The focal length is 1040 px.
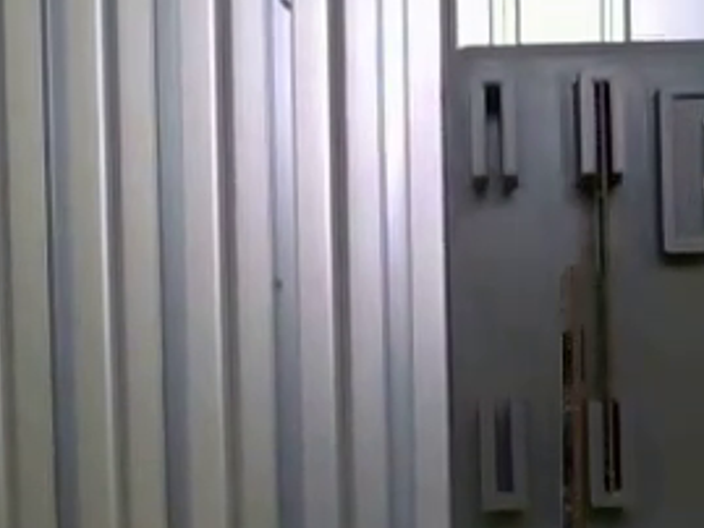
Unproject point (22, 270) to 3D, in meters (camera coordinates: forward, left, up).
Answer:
(0.382, 0.114, -0.004)

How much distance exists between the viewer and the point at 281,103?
37.6cm

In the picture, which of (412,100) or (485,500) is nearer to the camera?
(485,500)

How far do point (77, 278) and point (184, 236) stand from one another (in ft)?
0.132

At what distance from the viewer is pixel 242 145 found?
0.376m

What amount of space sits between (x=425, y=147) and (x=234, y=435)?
0.121 metres

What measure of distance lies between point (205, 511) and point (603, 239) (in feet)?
0.552

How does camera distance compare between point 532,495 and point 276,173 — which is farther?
point 276,173

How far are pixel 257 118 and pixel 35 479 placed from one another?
0.149 metres

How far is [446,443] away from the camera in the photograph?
0.359 m

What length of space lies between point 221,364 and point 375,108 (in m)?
0.105

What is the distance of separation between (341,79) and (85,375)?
13.7 centimetres

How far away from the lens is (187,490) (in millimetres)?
369

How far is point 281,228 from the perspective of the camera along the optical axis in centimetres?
37.2

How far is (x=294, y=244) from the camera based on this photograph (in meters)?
0.371

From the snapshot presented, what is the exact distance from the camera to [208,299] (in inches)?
14.69

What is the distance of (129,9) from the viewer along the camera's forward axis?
15.14 inches

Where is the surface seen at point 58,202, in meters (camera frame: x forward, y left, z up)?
(0.382, 0.101, 0.020)

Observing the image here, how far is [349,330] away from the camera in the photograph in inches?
14.43

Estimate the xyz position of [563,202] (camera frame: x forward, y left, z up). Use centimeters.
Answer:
(35.5, -7.3, 2.1)
